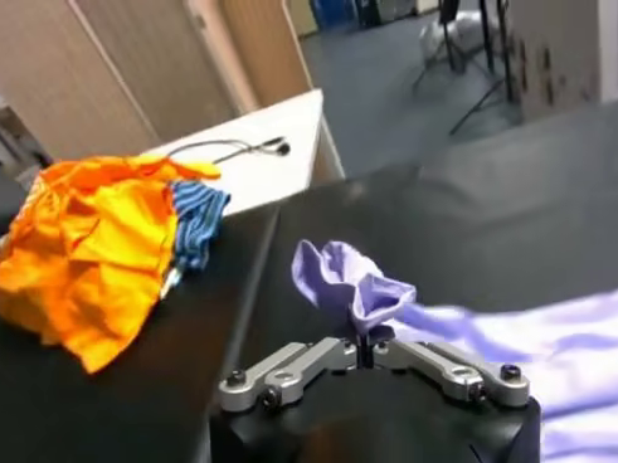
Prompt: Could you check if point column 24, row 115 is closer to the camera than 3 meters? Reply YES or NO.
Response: YES

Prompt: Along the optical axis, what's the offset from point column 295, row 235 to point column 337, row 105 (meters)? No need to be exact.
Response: 3.0

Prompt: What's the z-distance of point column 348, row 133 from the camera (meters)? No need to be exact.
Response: 3.0

